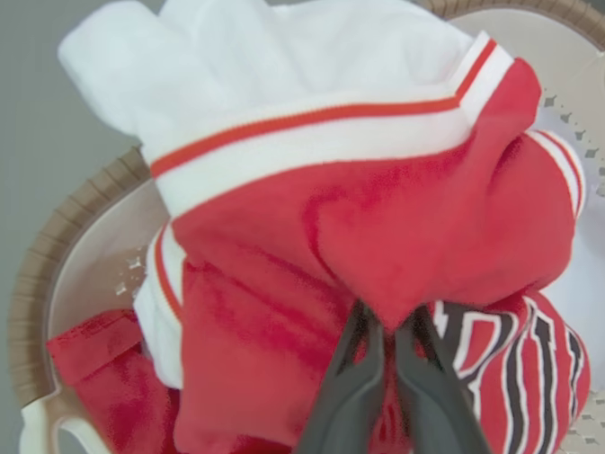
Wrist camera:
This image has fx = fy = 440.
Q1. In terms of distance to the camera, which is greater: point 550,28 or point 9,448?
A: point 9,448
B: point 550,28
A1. A

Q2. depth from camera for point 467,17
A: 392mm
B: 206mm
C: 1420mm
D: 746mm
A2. B

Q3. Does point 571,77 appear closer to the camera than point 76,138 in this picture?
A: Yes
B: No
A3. A

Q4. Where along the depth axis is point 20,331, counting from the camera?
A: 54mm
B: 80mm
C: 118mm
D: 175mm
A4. D

